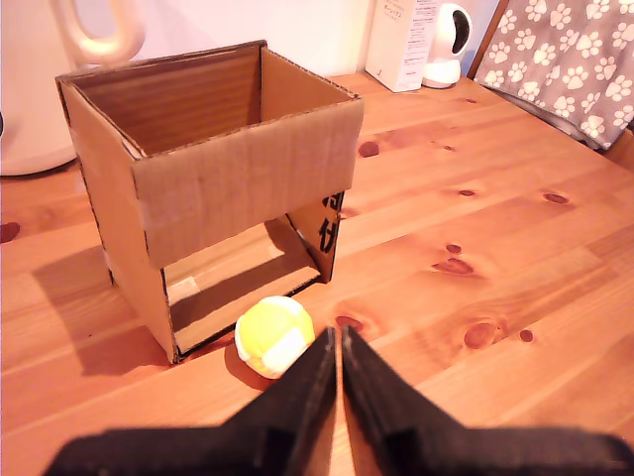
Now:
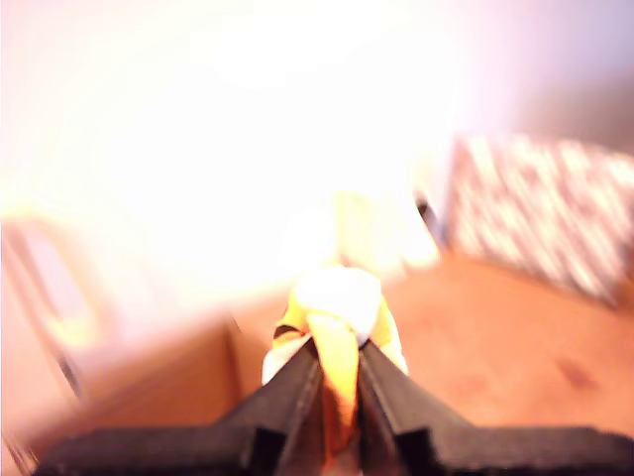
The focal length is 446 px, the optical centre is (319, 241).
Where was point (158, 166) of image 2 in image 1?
out of view
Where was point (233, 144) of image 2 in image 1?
out of view
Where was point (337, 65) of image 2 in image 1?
out of view
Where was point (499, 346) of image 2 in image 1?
[490, 167]
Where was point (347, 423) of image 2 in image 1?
moved
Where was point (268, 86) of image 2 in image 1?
out of view
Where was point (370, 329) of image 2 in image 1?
moved
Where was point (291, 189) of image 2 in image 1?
out of view
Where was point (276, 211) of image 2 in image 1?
out of view
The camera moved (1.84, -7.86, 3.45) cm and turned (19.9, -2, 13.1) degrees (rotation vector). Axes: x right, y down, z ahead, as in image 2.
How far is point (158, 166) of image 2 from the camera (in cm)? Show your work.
Match in image 1: out of view, so can't triangulate
Estimated depth: about 51.2 cm
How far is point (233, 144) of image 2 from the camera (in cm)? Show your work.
Match in image 1: out of view, so can't triangulate
Estimated depth: about 55.9 cm
